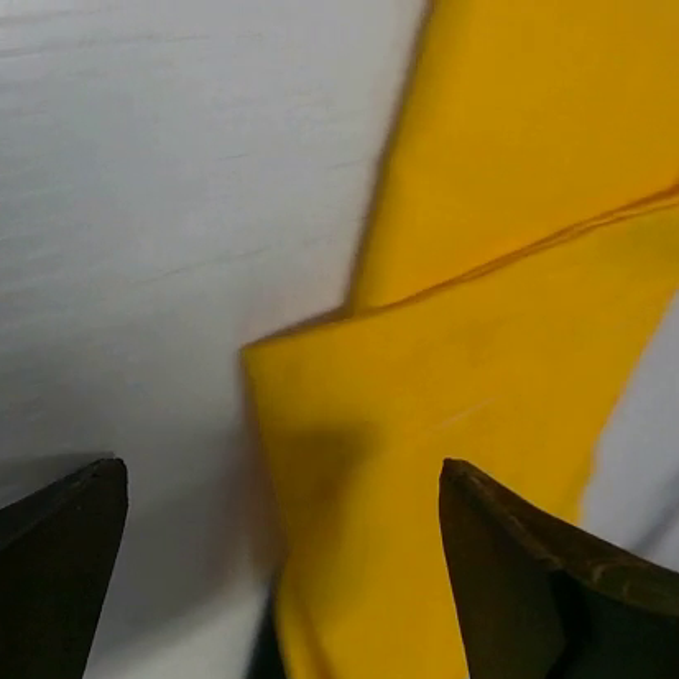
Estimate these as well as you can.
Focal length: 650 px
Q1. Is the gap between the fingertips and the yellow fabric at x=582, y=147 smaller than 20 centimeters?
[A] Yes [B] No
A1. [A] Yes

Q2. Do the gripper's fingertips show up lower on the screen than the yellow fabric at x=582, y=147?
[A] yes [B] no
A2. [A] yes

